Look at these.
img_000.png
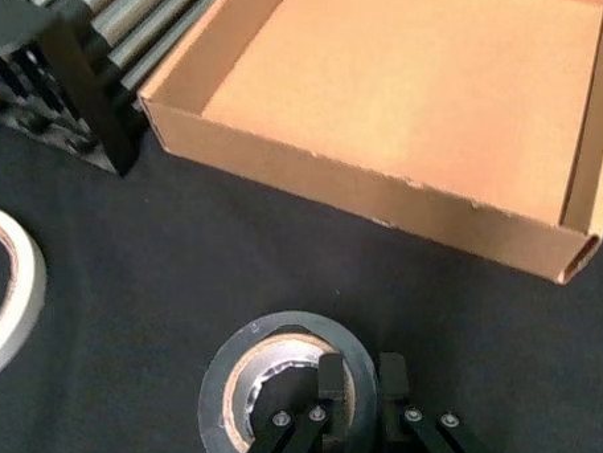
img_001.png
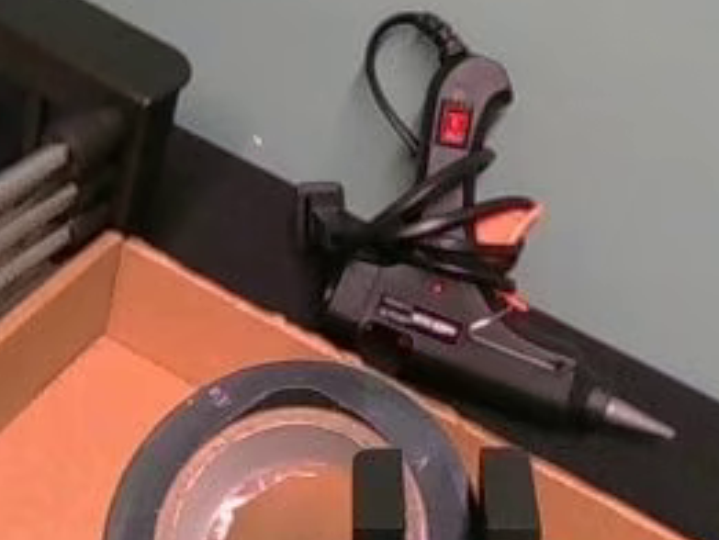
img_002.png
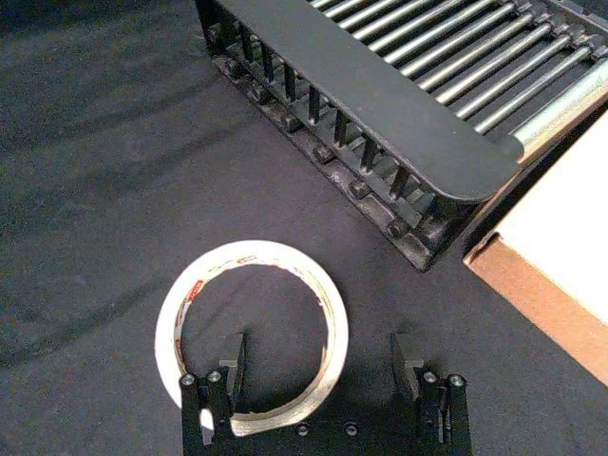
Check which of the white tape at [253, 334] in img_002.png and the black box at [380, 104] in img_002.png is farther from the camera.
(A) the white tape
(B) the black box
A
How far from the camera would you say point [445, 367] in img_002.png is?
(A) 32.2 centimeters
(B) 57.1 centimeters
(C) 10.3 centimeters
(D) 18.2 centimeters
D
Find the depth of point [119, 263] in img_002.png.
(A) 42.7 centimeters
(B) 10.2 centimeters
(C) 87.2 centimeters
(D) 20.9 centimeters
D
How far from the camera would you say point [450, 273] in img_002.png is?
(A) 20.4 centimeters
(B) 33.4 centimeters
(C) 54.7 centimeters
A
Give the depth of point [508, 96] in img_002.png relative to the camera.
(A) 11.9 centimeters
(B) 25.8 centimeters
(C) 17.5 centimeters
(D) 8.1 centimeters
B
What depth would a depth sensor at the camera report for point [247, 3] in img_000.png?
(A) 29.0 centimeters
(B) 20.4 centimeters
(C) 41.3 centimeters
A
